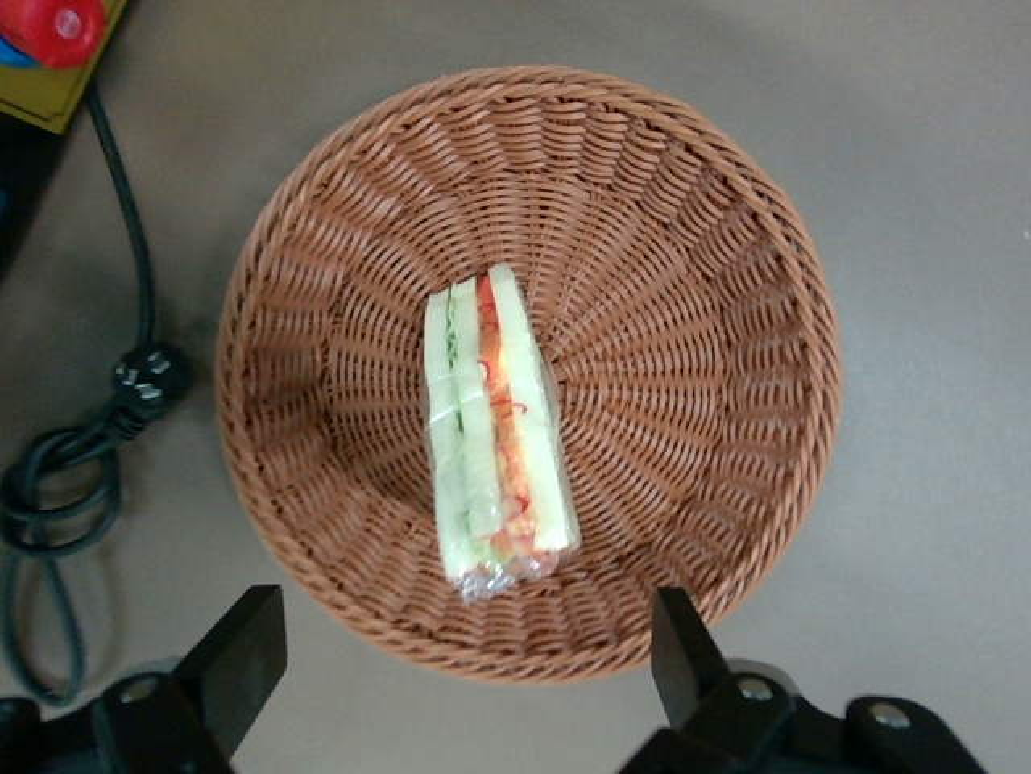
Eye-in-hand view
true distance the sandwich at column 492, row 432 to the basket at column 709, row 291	15cm
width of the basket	29cm
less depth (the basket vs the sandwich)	the sandwich
